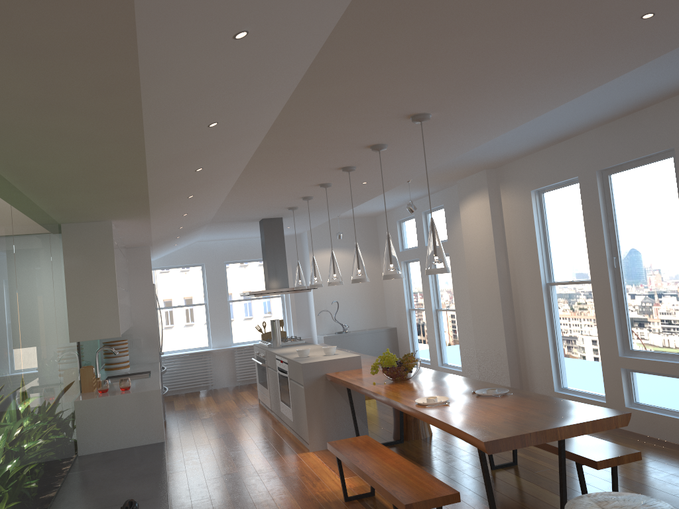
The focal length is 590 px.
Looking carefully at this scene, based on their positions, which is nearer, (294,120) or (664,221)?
(294,120)

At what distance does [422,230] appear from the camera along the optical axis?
348 inches

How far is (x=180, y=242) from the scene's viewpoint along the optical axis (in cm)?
872

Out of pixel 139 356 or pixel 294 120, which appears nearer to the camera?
pixel 294 120

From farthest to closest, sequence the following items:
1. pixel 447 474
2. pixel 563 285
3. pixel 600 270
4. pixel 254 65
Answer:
pixel 563 285 → pixel 600 270 → pixel 447 474 → pixel 254 65

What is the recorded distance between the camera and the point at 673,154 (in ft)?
15.1

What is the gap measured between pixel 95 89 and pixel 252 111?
43.3 inches

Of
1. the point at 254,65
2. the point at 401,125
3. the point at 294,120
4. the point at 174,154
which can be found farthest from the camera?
the point at 401,125

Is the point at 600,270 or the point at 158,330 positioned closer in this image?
the point at 600,270

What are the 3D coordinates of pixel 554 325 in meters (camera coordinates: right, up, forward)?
(2.25, -0.74, 6.16)

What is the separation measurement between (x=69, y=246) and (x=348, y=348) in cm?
572

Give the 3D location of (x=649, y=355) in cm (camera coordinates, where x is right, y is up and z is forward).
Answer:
(263, -86, 499)

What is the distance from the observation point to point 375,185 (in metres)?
6.07

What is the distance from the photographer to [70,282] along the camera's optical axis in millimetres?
4834

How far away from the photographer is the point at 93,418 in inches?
189

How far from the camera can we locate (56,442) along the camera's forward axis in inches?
155

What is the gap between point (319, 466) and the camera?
5.05 m

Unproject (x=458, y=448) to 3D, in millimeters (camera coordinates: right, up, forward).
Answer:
(1049, -1709, 5181)

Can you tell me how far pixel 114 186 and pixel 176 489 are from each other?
8.67 feet

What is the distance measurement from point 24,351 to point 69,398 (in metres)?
1.55

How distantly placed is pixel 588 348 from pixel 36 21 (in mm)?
5504

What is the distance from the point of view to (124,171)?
3.24m

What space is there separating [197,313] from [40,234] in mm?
6287
